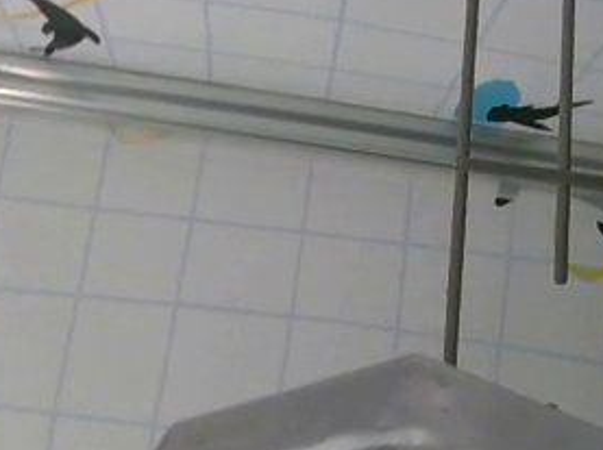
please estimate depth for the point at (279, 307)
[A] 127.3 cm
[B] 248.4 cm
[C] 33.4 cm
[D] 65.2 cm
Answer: [D]
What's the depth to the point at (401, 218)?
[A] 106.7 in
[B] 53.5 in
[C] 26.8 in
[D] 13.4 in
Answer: [C]
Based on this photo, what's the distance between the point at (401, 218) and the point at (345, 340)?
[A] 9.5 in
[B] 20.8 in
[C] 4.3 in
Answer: [C]
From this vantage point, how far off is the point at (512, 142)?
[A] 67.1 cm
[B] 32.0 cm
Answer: [A]
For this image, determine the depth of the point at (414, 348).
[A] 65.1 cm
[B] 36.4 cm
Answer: [A]
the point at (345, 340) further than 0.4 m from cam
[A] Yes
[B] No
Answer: [A]
